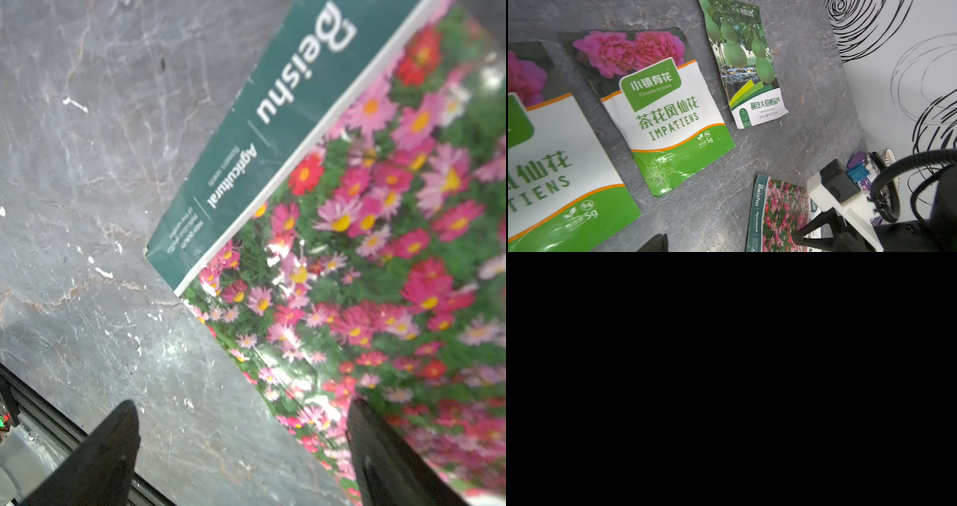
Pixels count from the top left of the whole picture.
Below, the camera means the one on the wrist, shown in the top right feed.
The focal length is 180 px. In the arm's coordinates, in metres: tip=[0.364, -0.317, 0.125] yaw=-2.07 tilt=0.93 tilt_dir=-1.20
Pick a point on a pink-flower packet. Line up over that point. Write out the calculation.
Pink-flower packet: pixel (666, 104)
Where the gripper would land: (673, 209)
Gap right in the image ≈ -0.017 m
Gap up in the image ≈ 0.096 m
Image right, in the arm's axes = (cos(yaw), sin(yaw)) = (cos(-2.07), sin(-2.07)) = (-0.479, -0.878)
Image up, in the arm's axes = (-sin(yaw), cos(yaw)) = (0.878, -0.479)
Move = gap right × image right + gap up × image up = -0.017 × (-0.479, -0.878) + 0.096 × (0.878, -0.479) = (0.092, -0.031) m
Goal = tip + move = (0.364, -0.317) + (0.092, -0.031) = (0.456, -0.348) m
Distance to move = √(0.092² + (-0.031)²) = 0.097 m
Lined up to begin with (within 0.02 m)? 0.097 ≥ 0.02, so no
